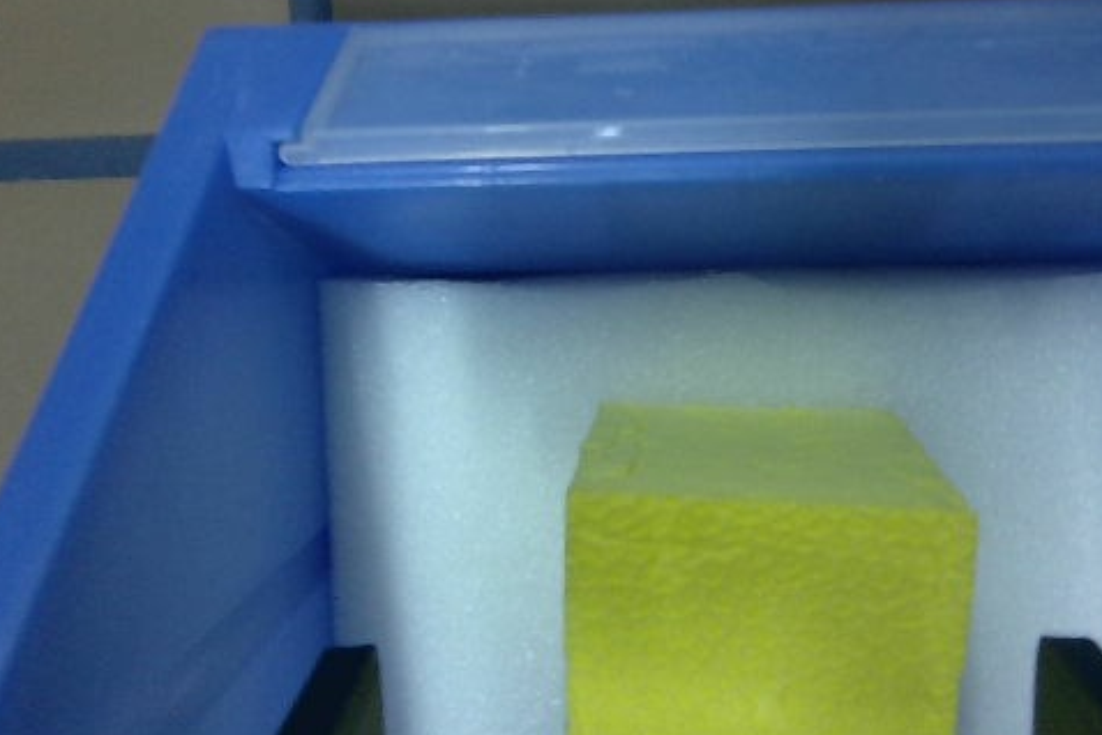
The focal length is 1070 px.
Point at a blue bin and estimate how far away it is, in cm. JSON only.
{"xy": [127, 641], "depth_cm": 15.3}
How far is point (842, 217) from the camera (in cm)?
19.3
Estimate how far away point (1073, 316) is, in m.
0.21
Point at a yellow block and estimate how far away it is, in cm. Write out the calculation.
Position in the image: (773, 561)
Edges: (568, 619), (966, 628)
Size in pixels = √((966 - 568)² + (628 - 619)²) = 398 px
Real size ≈ 5.8 cm
Distance from the camera = focal length · real size / size in pixels = 1070 · 5.8 / 398 = 15.6 cm
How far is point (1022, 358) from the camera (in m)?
0.21
